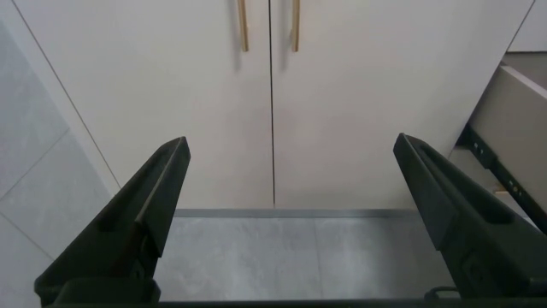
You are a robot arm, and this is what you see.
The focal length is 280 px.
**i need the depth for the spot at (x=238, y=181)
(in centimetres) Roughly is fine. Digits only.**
72

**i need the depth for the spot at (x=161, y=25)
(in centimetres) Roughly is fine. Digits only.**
46

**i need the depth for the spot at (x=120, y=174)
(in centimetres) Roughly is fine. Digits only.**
70

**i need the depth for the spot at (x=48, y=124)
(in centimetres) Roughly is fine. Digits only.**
55

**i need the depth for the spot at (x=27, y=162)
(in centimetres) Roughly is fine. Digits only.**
51

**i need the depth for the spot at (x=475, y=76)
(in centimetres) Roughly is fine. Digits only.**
51

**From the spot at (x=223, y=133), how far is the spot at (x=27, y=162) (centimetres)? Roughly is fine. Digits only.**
36

